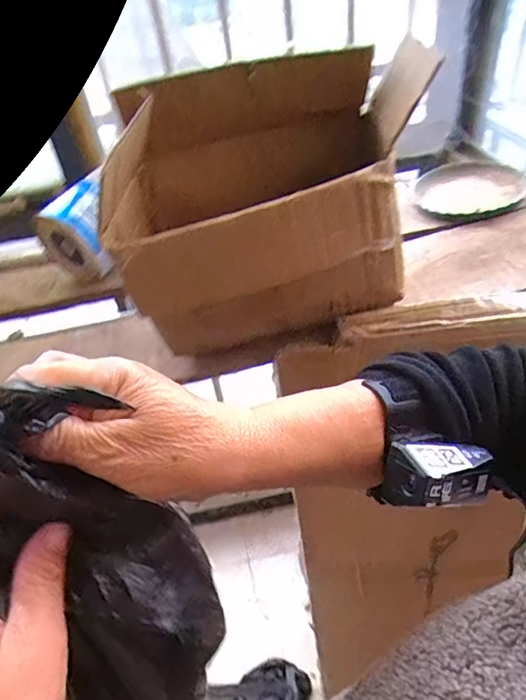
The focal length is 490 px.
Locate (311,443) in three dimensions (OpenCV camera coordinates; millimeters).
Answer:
(26, 50, 263)

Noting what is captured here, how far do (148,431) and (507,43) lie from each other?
1.302 meters

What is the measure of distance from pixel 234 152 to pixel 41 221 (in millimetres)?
318

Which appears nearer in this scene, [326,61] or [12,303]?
[326,61]

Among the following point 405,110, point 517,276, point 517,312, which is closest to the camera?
point 405,110

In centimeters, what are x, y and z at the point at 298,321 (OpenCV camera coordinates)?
(4.1, -3.2, 55.6)

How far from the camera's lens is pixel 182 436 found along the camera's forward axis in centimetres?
23.9

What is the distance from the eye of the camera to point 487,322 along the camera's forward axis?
21.52 inches

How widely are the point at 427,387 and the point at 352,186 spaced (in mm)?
227

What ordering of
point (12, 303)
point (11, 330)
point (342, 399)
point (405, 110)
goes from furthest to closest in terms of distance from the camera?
1. point (11, 330)
2. point (12, 303)
3. point (405, 110)
4. point (342, 399)

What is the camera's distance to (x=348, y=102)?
0.550m

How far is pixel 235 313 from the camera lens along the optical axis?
0.535 meters

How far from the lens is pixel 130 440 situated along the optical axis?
233 millimetres

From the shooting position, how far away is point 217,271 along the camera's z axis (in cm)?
48.5

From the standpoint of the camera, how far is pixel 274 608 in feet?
4.371

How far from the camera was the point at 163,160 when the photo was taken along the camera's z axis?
558 millimetres

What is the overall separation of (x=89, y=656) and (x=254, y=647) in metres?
1.150

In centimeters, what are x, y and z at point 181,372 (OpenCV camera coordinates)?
(-10.0, 2.8, 60.4)

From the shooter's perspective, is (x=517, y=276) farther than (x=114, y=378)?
Yes

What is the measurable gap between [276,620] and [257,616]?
2.06 inches

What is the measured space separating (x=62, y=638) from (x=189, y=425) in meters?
0.111

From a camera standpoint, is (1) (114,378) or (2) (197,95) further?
(2) (197,95)

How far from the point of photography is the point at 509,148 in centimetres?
86.7
